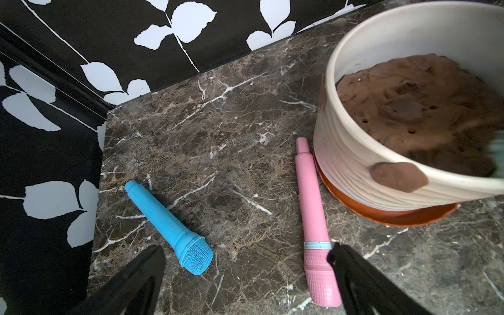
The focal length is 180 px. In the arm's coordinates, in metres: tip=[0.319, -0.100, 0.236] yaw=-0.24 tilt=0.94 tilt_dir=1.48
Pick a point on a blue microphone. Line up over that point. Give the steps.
Blue microphone: at (193, 251)
Spot straight below the gripper: (274, 247)
Error right in the image ≈ -0.123 m
Error up in the image ≈ -0.004 m
Image right, in the arm's axes = (cos(yaw), sin(yaw)) = (cos(-0.24), sin(-0.24)) = (0.971, -0.238)
Image up, in the arm's axes = (-sin(yaw), cos(yaw)) = (0.238, 0.971)
Move = error right × image right + error up × image up = -0.123 × (0.971, -0.238) + (-0.004) × (0.238, 0.971) = (-0.120, 0.025) m
New position = tip + move = (0.319, -0.100) + (-0.120, 0.025) = (0.199, -0.075) m
Length of the move = √((-0.120)² + 0.025²) = 0.123 m
Lined up already (within 0.02 m)? 0.123 ≥ 0.02, so no
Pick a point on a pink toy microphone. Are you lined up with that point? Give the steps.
Pink toy microphone: at (321, 278)
Spot straight below the gripper: (274, 247)
Error right in the image ≈ 0.060 m
Error up in the image ≈ -0.033 m
Image right, in the arm's axes = (cos(yaw), sin(yaw)) = (cos(-0.24), sin(-0.24)) = (0.971, -0.238)
Image up, in the arm's axes = (-sin(yaw), cos(yaw)) = (0.238, 0.971)
Move = error right × image right + error up × image up = 0.060 × (0.971, -0.238) + (-0.033) × (0.238, 0.971) = (0.050, -0.046) m
New position = tip + move = (0.319, -0.100) + (0.050, -0.046) = (0.369, -0.146) m
Length of the move = √(0.050² + (-0.046)²) = 0.068 m
Lined up (within 0.02 m)? 0.068 ≥ 0.02, so no
